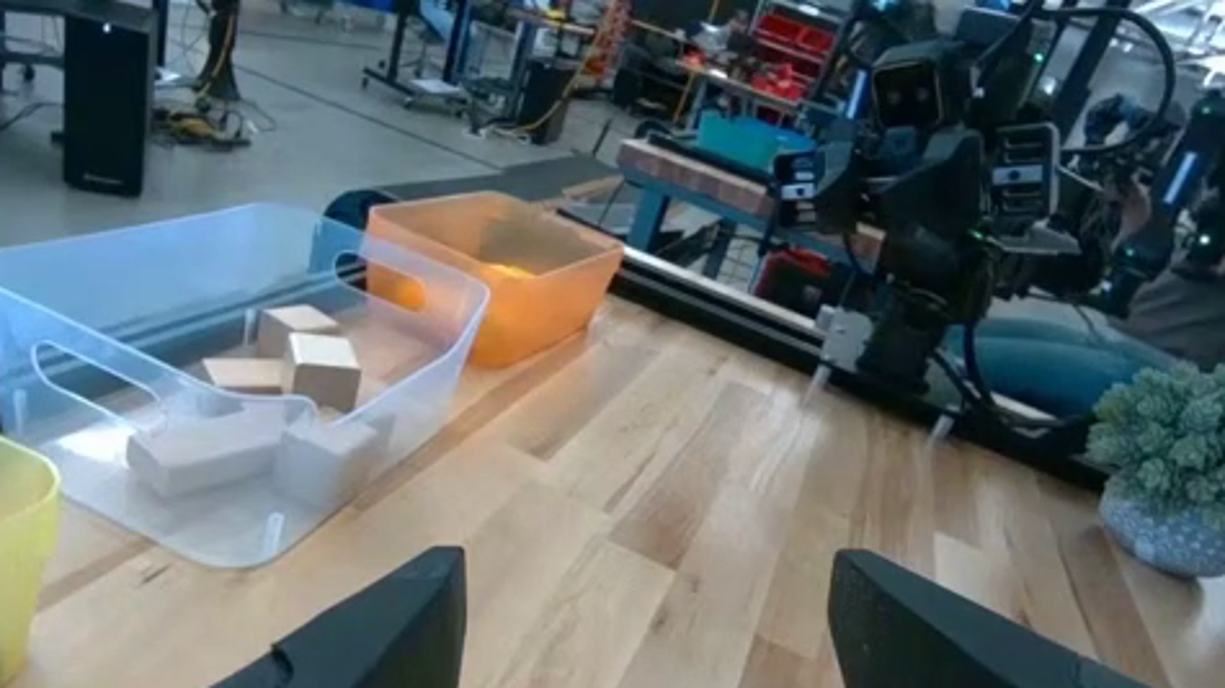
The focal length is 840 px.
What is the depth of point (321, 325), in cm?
44.6
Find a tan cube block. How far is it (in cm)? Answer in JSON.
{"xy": [321, 364], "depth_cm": 37.4}
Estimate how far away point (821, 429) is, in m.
0.615
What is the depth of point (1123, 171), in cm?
50.4
